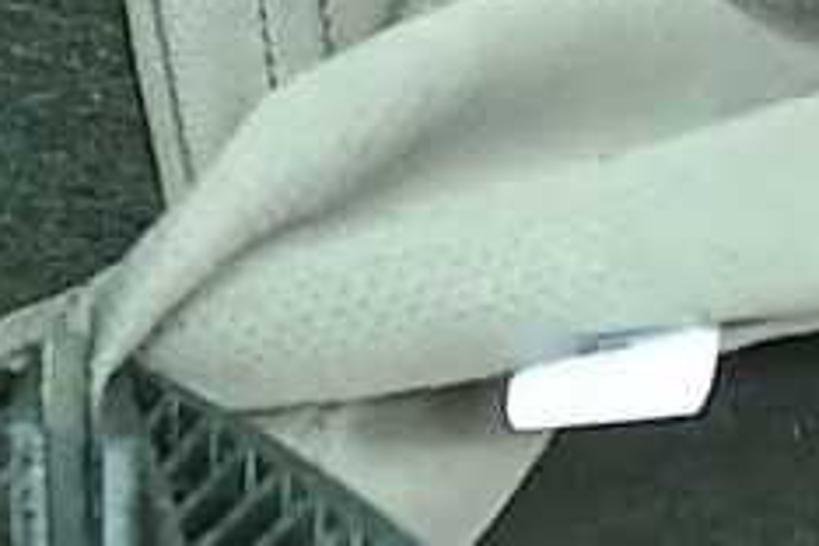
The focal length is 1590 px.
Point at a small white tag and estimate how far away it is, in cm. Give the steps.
Location: (614, 383)
Edges: (506, 395), (714, 369)
Span in the image = √((714 − 506)² + (395 − 369)²) = 210 px
Actual span ≈ 2.0 cm
Distance from the camera = focal length × actual span / span in the image = 1590 × 2.0 / 210 = 15.1 cm
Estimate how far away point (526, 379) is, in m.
0.150
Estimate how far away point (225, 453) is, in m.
0.120
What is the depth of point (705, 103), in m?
0.153
